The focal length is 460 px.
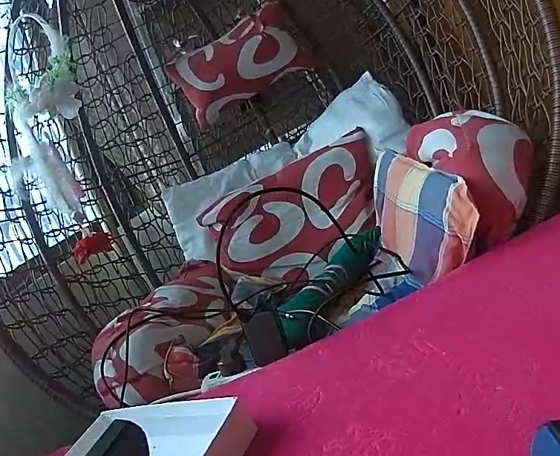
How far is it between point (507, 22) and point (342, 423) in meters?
0.568

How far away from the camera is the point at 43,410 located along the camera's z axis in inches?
30.57

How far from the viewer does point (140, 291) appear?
919mm

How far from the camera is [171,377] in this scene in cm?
57.7

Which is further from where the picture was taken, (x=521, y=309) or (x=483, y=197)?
(x=483, y=197)

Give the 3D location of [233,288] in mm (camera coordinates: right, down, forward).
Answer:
(-87, 112, 847)

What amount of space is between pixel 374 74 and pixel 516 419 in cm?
85.2

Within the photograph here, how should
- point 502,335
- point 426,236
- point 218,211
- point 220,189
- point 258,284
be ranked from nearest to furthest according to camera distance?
1. point 502,335
2. point 426,236
3. point 258,284
4. point 218,211
5. point 220,189

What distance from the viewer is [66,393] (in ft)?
1.930

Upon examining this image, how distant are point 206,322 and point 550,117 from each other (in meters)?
0.578

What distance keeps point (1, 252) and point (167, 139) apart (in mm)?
500

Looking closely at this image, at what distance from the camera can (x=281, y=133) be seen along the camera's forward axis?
3.621 ft

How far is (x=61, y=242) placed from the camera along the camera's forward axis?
851 mm

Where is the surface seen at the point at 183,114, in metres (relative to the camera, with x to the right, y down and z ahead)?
(-0.239, -0.282, 1.091)

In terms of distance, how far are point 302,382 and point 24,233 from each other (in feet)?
2.143

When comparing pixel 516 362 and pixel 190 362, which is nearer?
pixel 516 362

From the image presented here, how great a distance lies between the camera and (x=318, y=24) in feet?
3.202

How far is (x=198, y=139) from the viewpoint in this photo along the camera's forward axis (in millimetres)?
1111

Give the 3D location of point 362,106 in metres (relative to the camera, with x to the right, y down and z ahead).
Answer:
(0.166, -0.259, 0.929)

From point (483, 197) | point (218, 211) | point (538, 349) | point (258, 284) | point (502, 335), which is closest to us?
point (538, 349)

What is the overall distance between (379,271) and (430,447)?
410 millimetres

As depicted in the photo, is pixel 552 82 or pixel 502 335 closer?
pixel 502 335

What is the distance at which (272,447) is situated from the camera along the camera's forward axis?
14.01 inches
